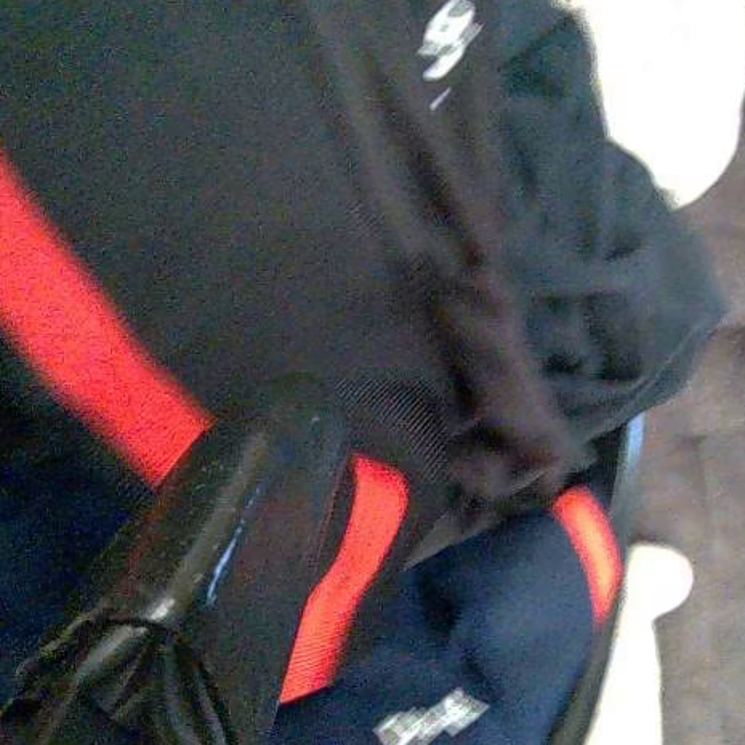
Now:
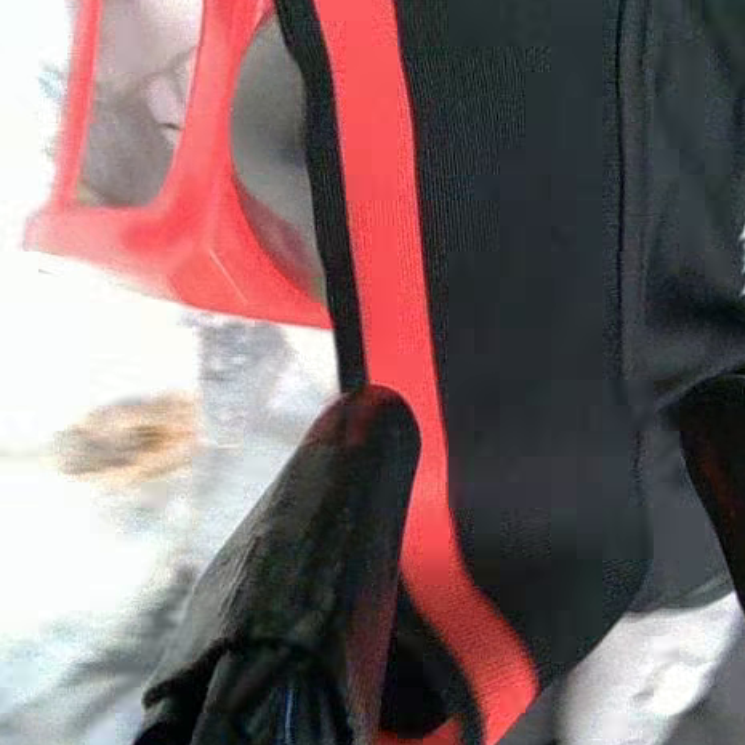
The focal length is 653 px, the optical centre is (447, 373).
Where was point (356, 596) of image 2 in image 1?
on the gripper
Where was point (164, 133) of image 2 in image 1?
out of view
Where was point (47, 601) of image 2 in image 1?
out of view
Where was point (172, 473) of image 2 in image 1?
out of view
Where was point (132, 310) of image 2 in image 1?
out of view
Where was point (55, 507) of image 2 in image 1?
out of view
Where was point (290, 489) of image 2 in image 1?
on the gripper
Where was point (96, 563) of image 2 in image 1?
out of view
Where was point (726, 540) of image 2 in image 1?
on the gripper
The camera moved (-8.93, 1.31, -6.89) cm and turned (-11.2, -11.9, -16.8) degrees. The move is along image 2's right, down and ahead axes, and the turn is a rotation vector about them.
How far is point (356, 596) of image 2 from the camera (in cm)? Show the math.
In image 1: it moves with the camera, so can't triangulate
Estimated depth ~ 6.0 cm
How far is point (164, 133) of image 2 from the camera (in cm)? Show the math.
In image 1: out of view, so can't triangulate
Estimated depth ~ 72.3 cm
